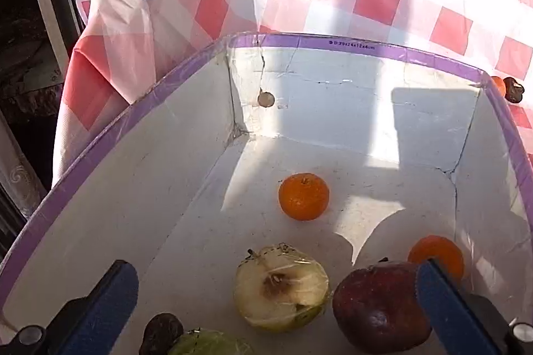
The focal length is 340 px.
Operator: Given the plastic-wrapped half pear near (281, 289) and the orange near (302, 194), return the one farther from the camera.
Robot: the orange
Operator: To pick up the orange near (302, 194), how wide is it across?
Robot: 0.041 m
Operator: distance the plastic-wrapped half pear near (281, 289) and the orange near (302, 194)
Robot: 0.086 m
